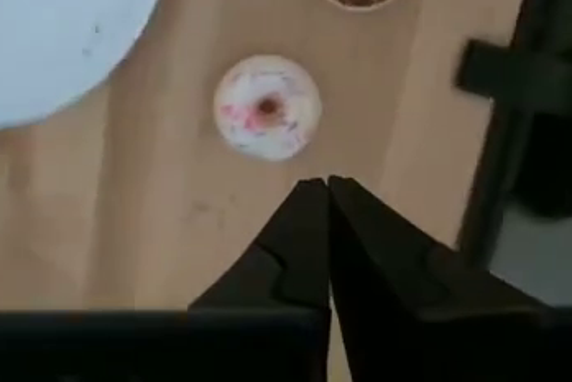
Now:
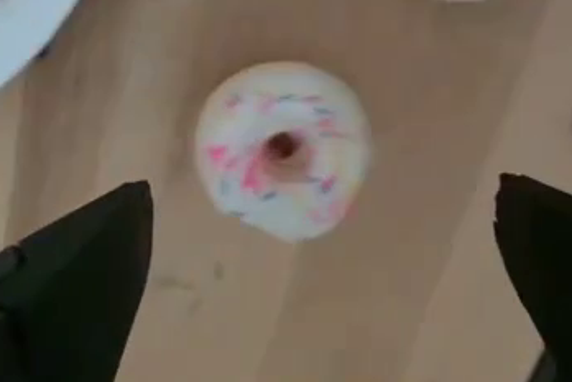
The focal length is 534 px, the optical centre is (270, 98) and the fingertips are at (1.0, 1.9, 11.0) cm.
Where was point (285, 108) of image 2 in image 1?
[266, 79]
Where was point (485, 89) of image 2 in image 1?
[388, 63]
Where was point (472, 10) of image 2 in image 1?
[372, 17]
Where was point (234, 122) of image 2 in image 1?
[236, 90]
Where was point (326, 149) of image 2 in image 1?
[292, 102]
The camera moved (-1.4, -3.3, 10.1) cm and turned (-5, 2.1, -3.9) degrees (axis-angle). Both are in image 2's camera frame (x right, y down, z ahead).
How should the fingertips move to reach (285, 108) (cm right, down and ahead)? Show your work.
In image 1: (266, 79)
Lens distortion: small
Corrected for the turn = (266, 79) rotated by (5, -2.1, 3.9) degrees = (249, 31)
Parallax in y = 31 - 108 = -77 px
Pixels from centre = 31 - 98 = -67 px
Depth = (focal length * move down - pixels from centre * move ahead) / parallax = (534 * (-3.3) - (-67) * 10.1) / (-77) = (-1762.2 - (-676.7)) / (-77) = -1085.5 / (-77) = 14.1 cm
Right of the camera = (x - centre x) * depth / focal length = (285 - 270) * 14.1 / 534 = 0.4 cm
Down from the camera = (y - centre y) * depth / focal length = (108 - 98) * 14.1 / 534 = 0.3 cm
From the fingertips = (right, down, depth) - fingertips = (0.4, 0.3, 14.1) - (1.0, 1.9, 11.0) = (-0.6, -1.6, 3.1) cm
Between the fingers? no
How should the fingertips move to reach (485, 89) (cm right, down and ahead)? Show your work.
In image 1: (388, 63)
Lens distortion: small
Corrected for the turn = (388, 63) rotated by (5, -2.1, 3.9) degrees = (372, 24)
Parallax in x = 372 - 485 = -113 px
Pixels from centre = 372 - 270 = 102 px
Depth = (focal length * move right - pixels from centre * move ahead) / parallax = (534 * (-1.4) - 102 * 10.1) / (-113) = (-747.6 - 1030.2) / (-113) = -1777.8 / (-113) = 15.7 cm
Right of the camera = (x - centre x) * depth / focal length = (485 - 270) * 15.7 / 534 = 6.3 cm
Down from the camera = (y - centre y) * depth / focal length = (89 - 98) * 15.7 / 534 = -0.3 cm
From the fingertips = (right, down, depth) - fingertips = (6.3, -0.3, 15.7) - (1.0, 1.9, 11.0) = (5.3, -2.2, 4.7) cm
Between the fingers? no
